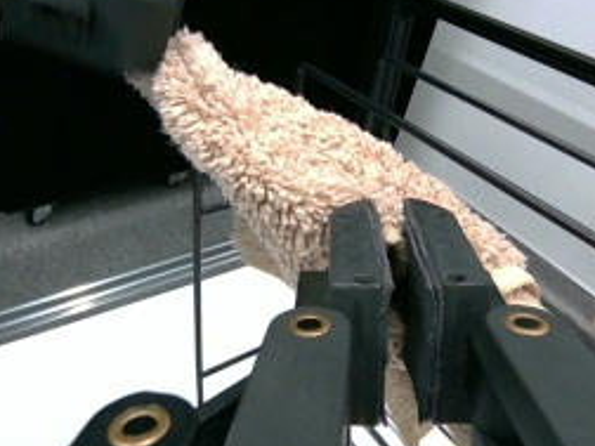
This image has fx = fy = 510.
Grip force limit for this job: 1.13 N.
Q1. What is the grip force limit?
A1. The grip force limit is 1.13 N.

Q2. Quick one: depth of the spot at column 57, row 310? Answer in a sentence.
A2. The camera is separated from the spot at column 57, row 310 by 1.30 m.

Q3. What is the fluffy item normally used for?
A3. Wiping or drying things

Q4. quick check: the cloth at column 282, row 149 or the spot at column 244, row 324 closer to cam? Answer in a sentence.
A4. Checking the cloth at column 282, row 149 against the spot at column 244, row 324, the one with less depth is the cloth at column 282, row 149.

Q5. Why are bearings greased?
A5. Grease reduces friction and wear between the moving parts.

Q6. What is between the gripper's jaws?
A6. The gripper's jaws are pinching a fluffy, peach-coloured cloth.

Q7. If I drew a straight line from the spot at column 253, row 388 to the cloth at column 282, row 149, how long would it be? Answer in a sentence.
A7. The direct distance between the spot at column 253, row 388 and the cloth at column 282, row 149 works out to 0.08 m.

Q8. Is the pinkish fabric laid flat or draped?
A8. It is draped over a black wire rack.

